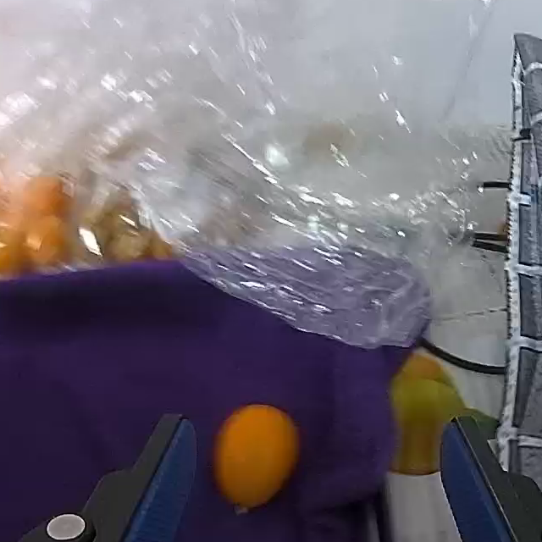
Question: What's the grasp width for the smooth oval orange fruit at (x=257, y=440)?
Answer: 3.3 cm.

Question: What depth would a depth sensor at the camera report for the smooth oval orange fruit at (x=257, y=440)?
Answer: 19.4 cm.

